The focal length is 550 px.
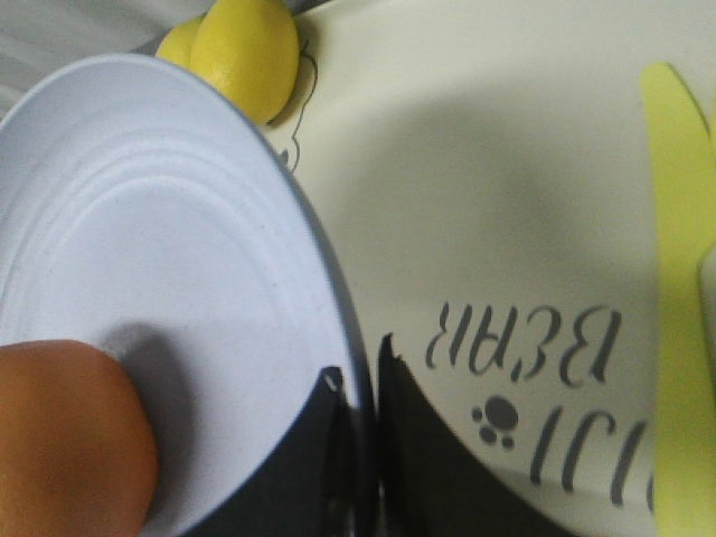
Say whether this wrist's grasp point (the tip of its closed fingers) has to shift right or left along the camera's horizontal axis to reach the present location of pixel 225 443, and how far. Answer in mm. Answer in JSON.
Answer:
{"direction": "left", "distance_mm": 37}

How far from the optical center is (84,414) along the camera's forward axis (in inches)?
5.83

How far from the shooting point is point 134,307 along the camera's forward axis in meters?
0.175

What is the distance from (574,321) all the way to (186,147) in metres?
0.159

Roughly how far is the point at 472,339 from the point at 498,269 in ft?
0.110

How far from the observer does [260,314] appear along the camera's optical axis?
14.3 cm

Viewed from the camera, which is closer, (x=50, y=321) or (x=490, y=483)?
(x=490, y=483)

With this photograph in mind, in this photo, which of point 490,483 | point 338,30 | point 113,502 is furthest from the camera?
point 338,30

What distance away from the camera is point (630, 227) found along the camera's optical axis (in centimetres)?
21.5

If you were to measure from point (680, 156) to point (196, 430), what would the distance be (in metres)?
0.194

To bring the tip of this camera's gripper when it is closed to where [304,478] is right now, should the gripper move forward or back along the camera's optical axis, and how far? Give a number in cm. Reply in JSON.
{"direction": "back", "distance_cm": 4.3}

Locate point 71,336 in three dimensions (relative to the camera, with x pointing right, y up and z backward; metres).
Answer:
(-0.099, -0.028, -0.194)

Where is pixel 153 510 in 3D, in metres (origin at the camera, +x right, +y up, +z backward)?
(-0.058, -0.073, -0.160)

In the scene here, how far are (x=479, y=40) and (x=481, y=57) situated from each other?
0.40 inches

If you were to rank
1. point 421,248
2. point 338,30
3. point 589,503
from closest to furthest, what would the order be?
point 589,503, point 421,248, point 338,30

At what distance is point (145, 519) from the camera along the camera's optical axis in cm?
16.0

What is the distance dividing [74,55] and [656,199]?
0.578 m

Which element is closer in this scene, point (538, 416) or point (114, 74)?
point (114, 74)

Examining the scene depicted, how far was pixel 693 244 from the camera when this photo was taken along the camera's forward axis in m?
0.198

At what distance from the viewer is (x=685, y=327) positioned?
193 mm

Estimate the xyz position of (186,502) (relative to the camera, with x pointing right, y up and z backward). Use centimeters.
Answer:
(-4.6, -6.8, -15.2)

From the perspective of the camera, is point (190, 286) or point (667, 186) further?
point (667, 186)

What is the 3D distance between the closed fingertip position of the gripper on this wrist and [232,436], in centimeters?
4.9

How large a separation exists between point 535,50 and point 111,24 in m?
0.416

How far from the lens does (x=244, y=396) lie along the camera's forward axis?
145 mm

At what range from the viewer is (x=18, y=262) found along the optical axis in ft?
0.681

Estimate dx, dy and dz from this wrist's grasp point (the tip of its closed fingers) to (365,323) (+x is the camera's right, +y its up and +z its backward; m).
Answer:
(0.003, -0.004, -0.170)
